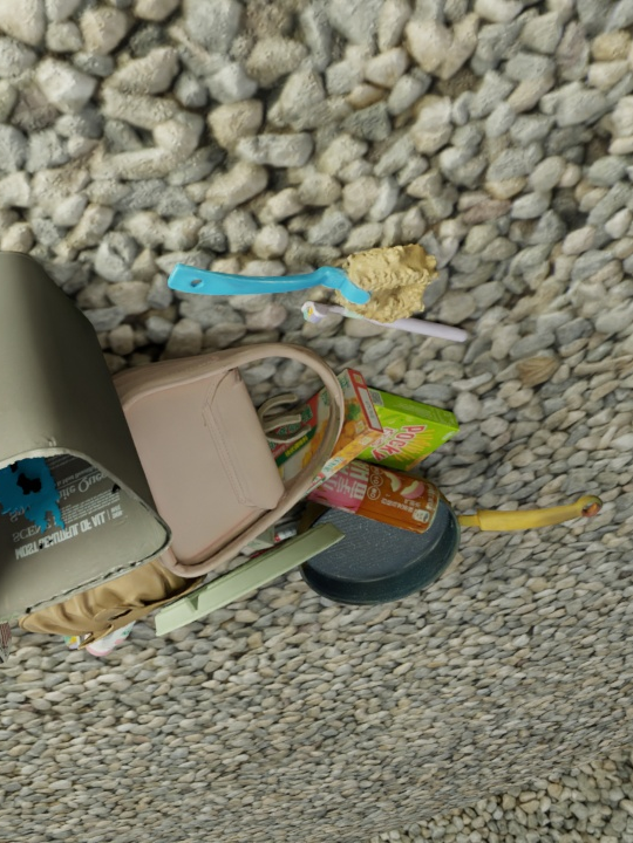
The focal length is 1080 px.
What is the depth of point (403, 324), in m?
1.002
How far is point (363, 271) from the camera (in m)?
0.885
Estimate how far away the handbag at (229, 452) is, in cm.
100.2
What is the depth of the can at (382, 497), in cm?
117.5
